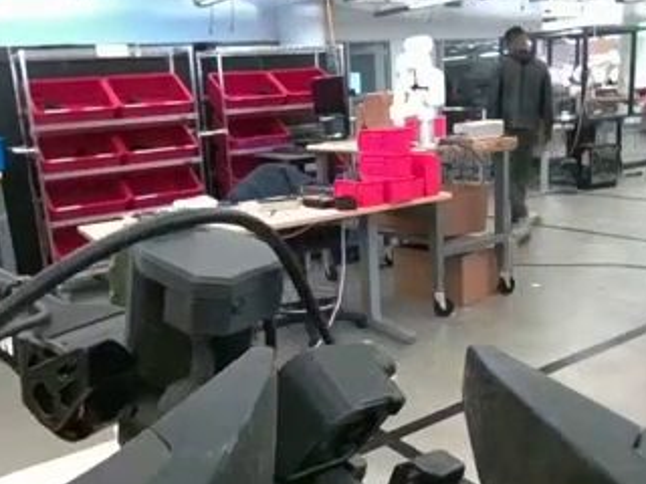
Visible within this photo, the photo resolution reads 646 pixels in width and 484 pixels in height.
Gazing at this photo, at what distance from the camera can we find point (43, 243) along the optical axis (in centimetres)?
425.3

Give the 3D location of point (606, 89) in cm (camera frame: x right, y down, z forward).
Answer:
(239.5, -128.9, 561.0)

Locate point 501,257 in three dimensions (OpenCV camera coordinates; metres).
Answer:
(1.085, 0.094, 4.013)

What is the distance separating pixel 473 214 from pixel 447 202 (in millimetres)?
269

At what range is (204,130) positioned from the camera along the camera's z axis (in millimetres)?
4859

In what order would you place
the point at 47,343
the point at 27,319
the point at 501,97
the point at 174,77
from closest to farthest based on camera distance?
the point at 47,343 → the point at 27,319 → the point at 174,77 → the point at 501,97

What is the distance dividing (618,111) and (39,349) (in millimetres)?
6062

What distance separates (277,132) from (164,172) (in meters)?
0.97

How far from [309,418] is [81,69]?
4.70 m

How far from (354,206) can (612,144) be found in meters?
3.67

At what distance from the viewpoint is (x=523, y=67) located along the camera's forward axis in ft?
16.57

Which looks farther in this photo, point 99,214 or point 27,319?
point 99,214

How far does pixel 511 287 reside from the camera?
4.04m

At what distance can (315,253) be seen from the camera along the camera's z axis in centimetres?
374.9

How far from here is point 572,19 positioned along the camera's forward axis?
5765 millimetres

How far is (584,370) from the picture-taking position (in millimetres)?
2971

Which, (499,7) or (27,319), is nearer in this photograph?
(27,319)

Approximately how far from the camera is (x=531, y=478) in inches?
3.17

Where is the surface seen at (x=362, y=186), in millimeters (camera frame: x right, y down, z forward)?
(182, -262, 3117)

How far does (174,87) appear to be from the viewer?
4.73 meters

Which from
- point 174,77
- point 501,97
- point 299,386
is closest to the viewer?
point 299,386

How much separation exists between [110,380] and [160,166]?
4.44m

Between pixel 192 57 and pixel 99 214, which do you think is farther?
pixel 192 57
